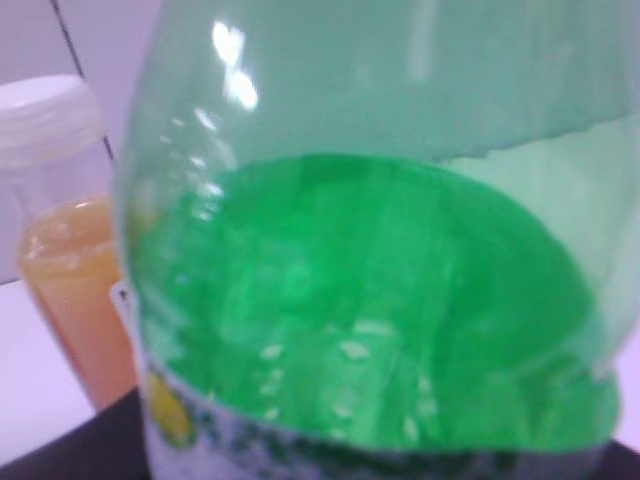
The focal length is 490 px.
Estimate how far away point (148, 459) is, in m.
0.07
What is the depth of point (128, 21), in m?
0.34
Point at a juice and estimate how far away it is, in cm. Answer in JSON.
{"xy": [67, 264], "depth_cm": 16.7}
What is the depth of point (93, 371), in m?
0.19
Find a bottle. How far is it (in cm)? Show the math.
Location: (54, 164)
Edges: (17, 252), (112, 235)
Size in pixels = √((112 - 17)² + (252 - 235)²) = 97 px
Physical size ≈ 3.3 cm
Depth = focal length · physical size / size in pixels = 490 · 3.3 / 97 = 16.7 cm
